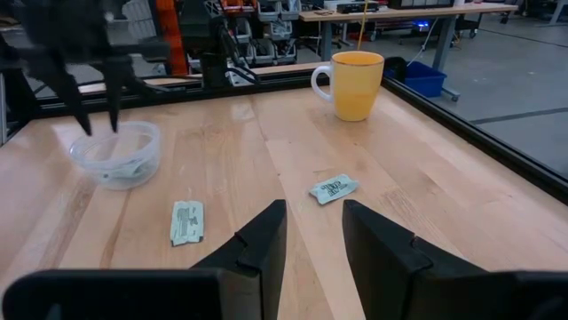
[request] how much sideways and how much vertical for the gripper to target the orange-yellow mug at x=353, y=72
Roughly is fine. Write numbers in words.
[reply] Right by nine centimetres, then up by three centimetres
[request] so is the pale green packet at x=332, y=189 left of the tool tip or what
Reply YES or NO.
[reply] NO
